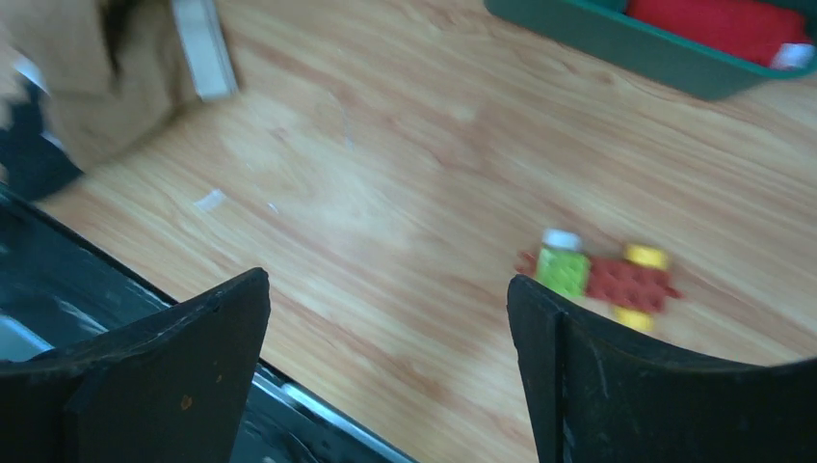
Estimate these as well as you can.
Query: How far are the tips of the gripper jaws from the brown cloth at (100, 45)?
[a] 41.1 cm
[b] 9.9 cm
[c] 16.0 cm
[d] 25.6 cm
Result: [a]
